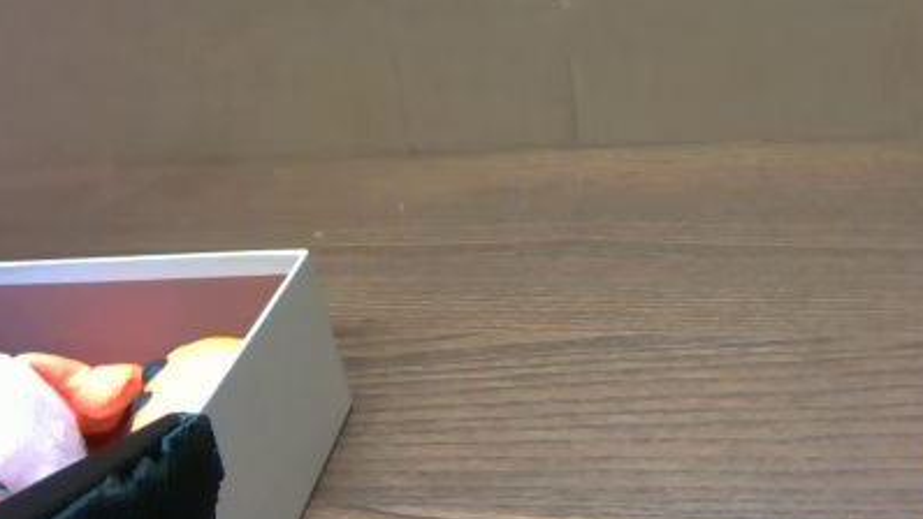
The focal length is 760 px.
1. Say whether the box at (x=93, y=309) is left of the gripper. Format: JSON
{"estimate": true}
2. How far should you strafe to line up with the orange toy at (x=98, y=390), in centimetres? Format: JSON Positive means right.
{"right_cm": -21.6}
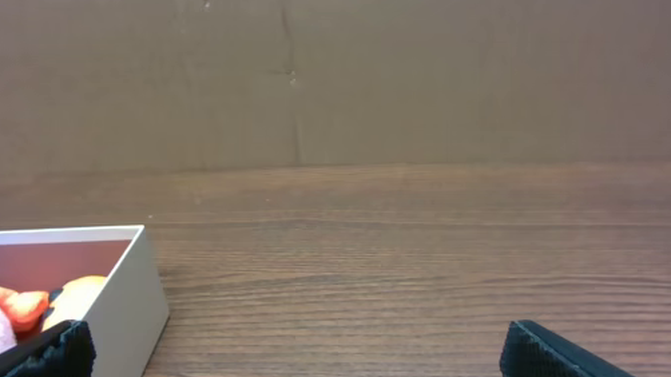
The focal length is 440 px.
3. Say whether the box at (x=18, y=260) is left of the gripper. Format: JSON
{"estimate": true}
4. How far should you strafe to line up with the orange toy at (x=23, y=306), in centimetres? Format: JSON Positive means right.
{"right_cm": -21.6}
